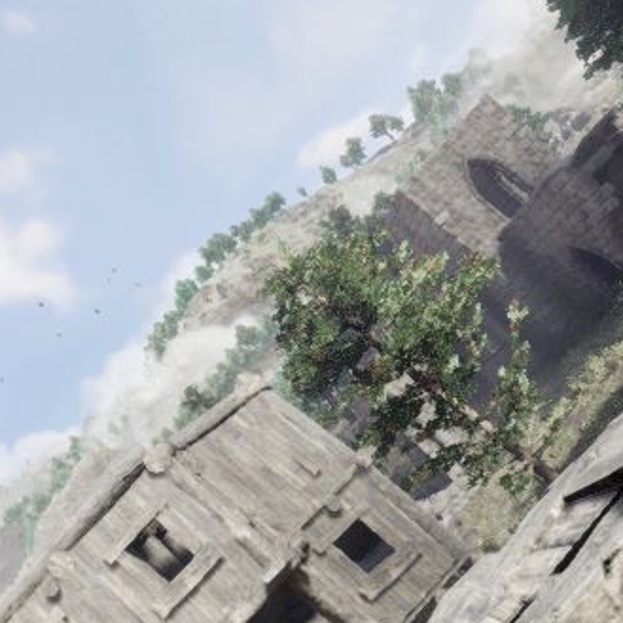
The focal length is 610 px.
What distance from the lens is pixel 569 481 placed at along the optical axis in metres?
5.14

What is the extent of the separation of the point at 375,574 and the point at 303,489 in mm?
2133

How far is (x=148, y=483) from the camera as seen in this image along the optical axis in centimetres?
945

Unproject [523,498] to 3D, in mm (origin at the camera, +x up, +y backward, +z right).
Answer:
(-6225, -19521, 6914)

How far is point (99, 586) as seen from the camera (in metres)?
8.92

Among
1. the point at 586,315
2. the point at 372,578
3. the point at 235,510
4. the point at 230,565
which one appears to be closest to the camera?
the point at 230,565

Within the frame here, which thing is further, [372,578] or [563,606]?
[372,578]

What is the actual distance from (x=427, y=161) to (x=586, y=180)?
320 inches

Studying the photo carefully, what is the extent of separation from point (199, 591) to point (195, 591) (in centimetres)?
6

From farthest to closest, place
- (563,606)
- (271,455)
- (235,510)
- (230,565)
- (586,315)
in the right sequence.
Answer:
(586,315) → (271,455) → (235,510) → (230,565) → (563,606)

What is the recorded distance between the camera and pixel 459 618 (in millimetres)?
4288

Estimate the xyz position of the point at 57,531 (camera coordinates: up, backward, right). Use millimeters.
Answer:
(-3569, -9155, -4134)

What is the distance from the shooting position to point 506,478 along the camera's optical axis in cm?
1388

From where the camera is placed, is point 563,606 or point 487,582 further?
point 487,582

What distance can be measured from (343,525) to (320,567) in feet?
3.04

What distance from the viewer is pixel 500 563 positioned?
4.76 m

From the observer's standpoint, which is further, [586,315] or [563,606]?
[586,315]

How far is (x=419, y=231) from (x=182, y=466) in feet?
69.4

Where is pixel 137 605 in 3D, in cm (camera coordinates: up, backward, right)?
(-462, -876, -275)

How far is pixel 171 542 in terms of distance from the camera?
50.3ft

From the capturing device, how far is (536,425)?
891 inches

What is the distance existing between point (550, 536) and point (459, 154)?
25293 millimetres

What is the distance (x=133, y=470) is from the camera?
9.50m
